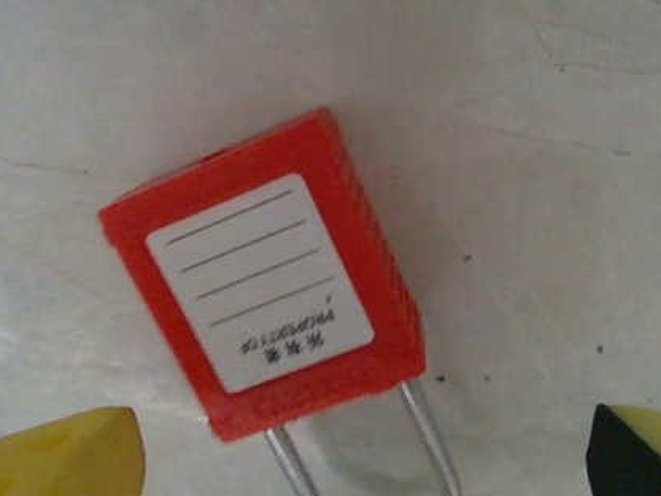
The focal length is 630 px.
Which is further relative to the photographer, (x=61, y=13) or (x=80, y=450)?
(x=61, y=13)

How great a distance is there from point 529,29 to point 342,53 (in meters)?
0.032

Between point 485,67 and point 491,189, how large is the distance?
22mm

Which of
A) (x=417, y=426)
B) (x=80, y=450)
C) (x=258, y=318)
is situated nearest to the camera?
(x=80, y=450)

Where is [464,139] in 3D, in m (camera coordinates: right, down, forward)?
(0.024, -0.019, 0.108)

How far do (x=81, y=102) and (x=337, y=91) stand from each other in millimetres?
46

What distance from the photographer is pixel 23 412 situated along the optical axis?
0.445 feet

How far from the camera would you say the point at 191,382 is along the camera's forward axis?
0.106 meters

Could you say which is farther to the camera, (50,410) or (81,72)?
(50,410)

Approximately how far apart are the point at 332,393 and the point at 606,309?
54mm

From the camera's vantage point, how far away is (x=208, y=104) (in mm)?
110

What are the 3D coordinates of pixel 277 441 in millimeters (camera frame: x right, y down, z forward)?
(-11, 39, 131)

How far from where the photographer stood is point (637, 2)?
0.319 ft

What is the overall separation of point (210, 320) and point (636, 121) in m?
0.079

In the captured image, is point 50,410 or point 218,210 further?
point 50,410

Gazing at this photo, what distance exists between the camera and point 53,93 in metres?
0.112

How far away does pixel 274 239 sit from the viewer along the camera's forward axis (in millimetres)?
96

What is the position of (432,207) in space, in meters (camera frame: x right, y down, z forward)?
(0.019, -0.007, 0.112)

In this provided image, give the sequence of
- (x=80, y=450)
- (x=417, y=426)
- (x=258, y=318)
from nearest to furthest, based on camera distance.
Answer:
(x=80, y=450) → (x=258, y=318) → (x=417, y=426)

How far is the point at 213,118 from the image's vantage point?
11.0 cm

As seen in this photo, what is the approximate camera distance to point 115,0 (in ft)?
0.345

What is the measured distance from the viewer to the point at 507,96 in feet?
0.342

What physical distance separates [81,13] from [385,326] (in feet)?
0.243
